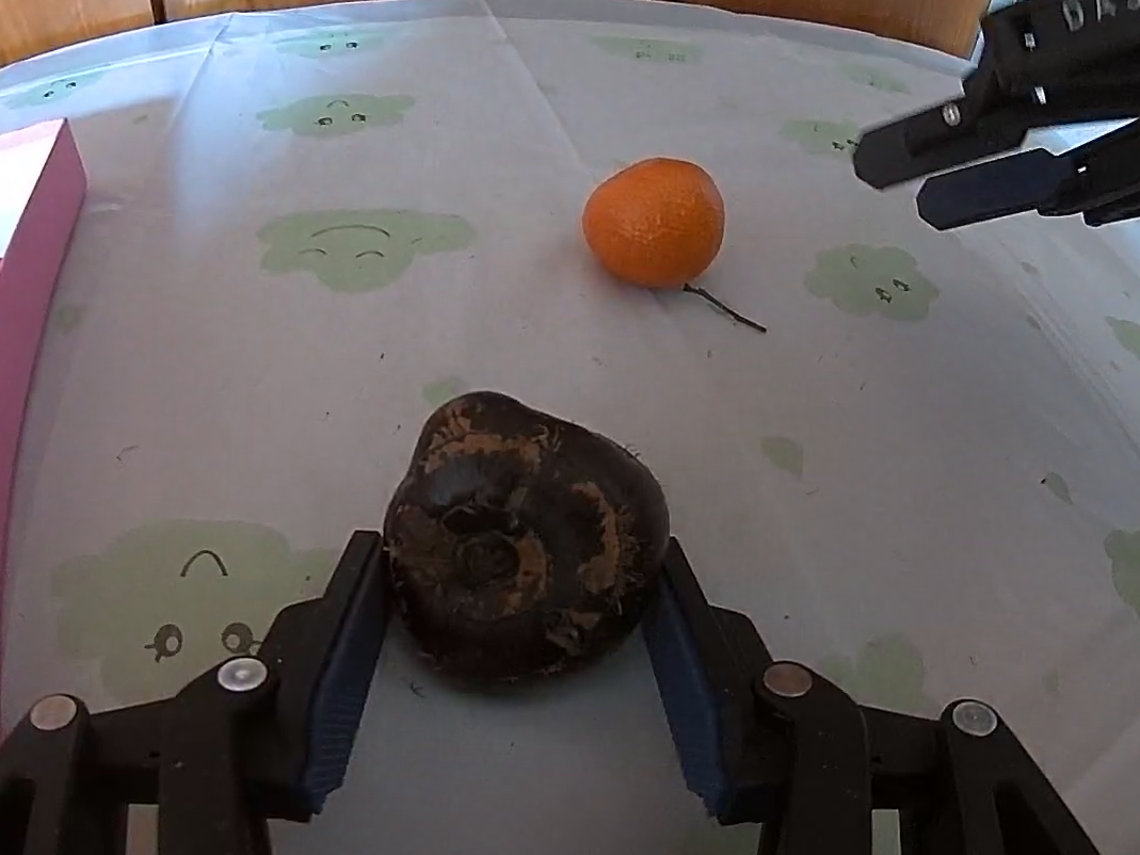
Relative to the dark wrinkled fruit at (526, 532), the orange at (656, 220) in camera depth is farther.
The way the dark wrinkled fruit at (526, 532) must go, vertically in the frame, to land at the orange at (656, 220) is up.
